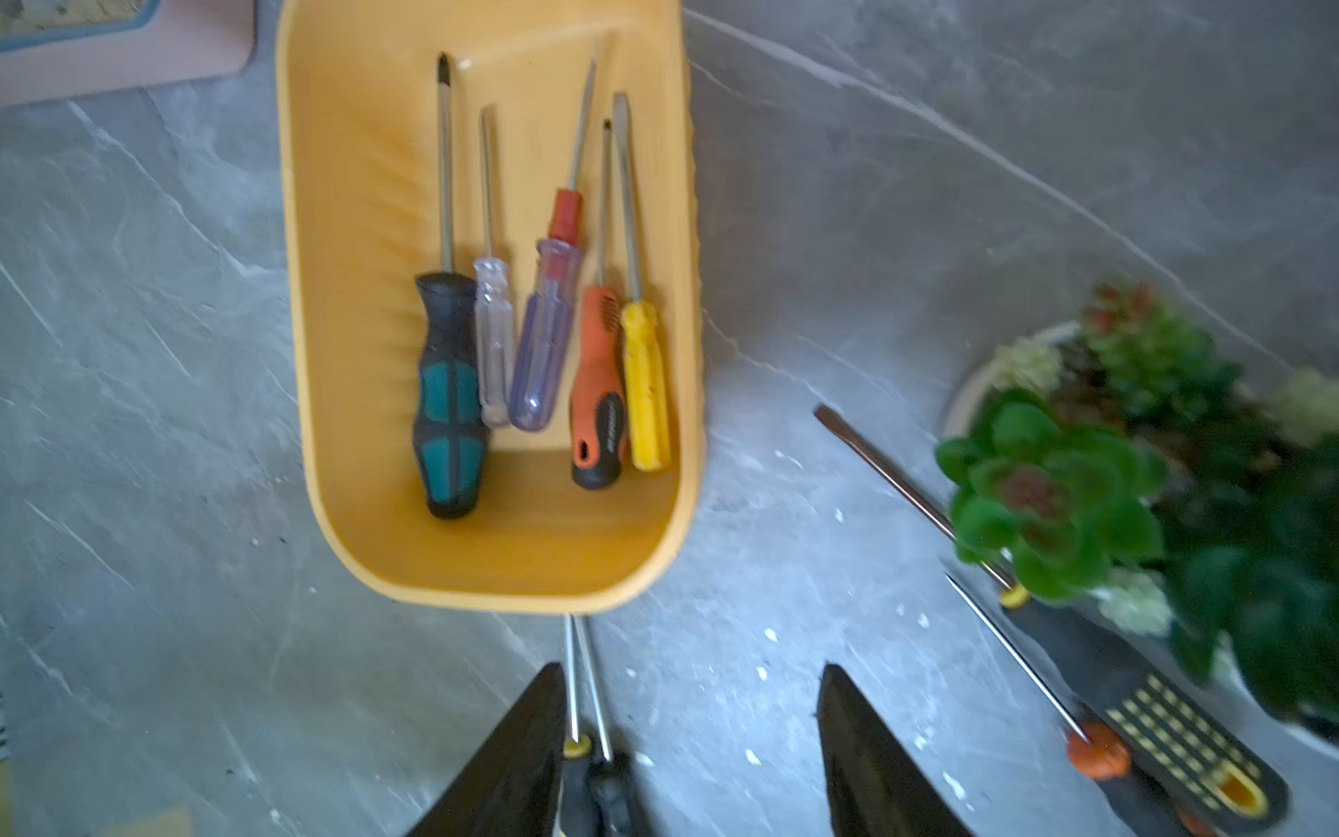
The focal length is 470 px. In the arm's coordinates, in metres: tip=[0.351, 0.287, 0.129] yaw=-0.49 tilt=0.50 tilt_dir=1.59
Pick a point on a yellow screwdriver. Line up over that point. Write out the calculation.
Yellow screwdriver: at (645, 384)
Where the gripper would land: (746, 527)
Offset right in the image ≈ -0.044 m
Offset up in the image ≈ 0.061 m
Image right, in the arm's axes = (cos(yaw), sin(yaw)) = (cos(-0.49), sin(-0.49)) = (0.882, -0.471)
Image up, in the arm's axes = (-sin(yaw), cos(yaw)) = (0.471, 0.882)
Move = offset right * image right + offset up * image up = -0.044 * (0.882, -0.471) + 0.061 * (0.471, 0.882) = (-0.010, 0.075) m
Target = tip + move = (0.351, 0.287) + (-0.010, 0.075) = (0.341, 0.362) m
Length of the move = sqrt((-0.010)^2 + 0.075^2) = 0.076 m
Lined up to begin with (within 0.02 m)? 0.076 >= 0.02, so no
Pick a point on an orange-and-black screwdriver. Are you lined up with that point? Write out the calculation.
Orange-and-black screwdriver: at (598, 390)
Where the gripper would land: (746, 527)
Offset right in the image ≈ -0.065 m
Offset up in the image ≈ 0.058 m
Image right, in the arm's axes = (cos(yaw), sin(yaw)) = (cos(-0.49), sin(-0.49)) = (0.882, -0.471)
Image up, in the arm's axes = (-sin(yaw), cos(yaw)) = (0.471, 0.882)
Move = offset right * image right + offset up * image up = -0.065 * (0.882, -0.471) + 0.058 * (0.471, 0.882) = (-0.030, 0.082) m
Target = tip + move = (0.351, 0.287) + (-0.030, 0.082) = (0.321, 0.369) m
Length of the move = sqrt((-0.030)^2 + 0.082^2) = 0.087 m
Lined up (within 0.02 m)? 0.087 >= 0.02, so no
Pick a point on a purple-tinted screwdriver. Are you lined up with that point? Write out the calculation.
Purple-tinted screwdriver: at (547, 340)
Where the gripper would land: (746, 527)
Offset right in the image ≈ -0.093 m
Offset up in the image ≈ 0.081 m
Image right, in the arm's axes = (cos(yaw), sin(yaw)) = (cos(-0.49), sin(-0.49)) = (0.882, -0.471)
Image up, in the arm's axes = (-sin(yaw), cos(yaw)) = (0.471, 0.882)
Move = offset right * image right + offset up * image up = -0.093 * (0.882, -0.471) + 0.081 * (0.471, 0.882) = (-0.044, 0.115) m
Target = tip + move = (0.351, 0.287) + (-0.044, 0.115) = (0.307, 0.402) m
Length of the move = sqrt((-0.044)^2 + 0.115^2) = 0.123 m
Lined up (within 0.02 m)? 0.123 >= 0.02, so no
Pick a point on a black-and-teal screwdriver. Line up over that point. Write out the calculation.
Black-and-teal screwdriver: at (445, 405)
Where the gripper would land: (746, 527)
Offset right in the image ≈ -0.139 m
Offset up in the image ≈ 0.050 m
Image right, in the arm's axes = (cos(yaw), sin(yaw)) = (cos(-0.49), sin(-0.49)) = (0.882, -0.471)
Image up, in the arm's axes = (-sin(yaw), cos(yaw)) = (0.471, 0.882)
Move = offset right * image right + offset up * image up = -0.139 * (0.882, -0.471) + 0.050 * (0.471, 0.882) = (-0.099, 0.110) m
Target = tip + move = (0.351, 0.287) + (-0.099, 0.110) = (0.252, 0.397) m
Length of the move = sqrt((-0.099)^2 + 0.110^2) = 0.148 m
Lined up to begin with (within 0.02 m)? 0.148 >= 0.02, so no
